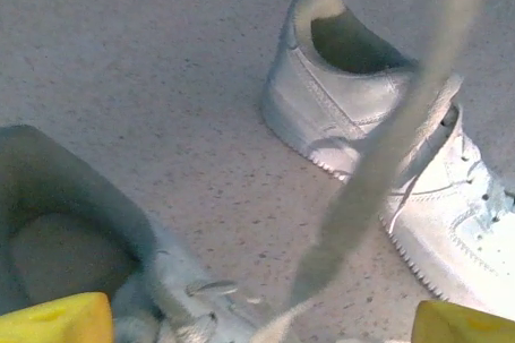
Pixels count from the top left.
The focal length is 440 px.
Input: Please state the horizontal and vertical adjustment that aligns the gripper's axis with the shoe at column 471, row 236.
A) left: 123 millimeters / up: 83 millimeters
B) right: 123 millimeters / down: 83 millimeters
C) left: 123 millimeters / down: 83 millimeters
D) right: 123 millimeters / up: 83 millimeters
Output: B
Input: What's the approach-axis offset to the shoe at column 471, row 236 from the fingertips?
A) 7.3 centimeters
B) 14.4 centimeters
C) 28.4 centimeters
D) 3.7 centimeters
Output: B
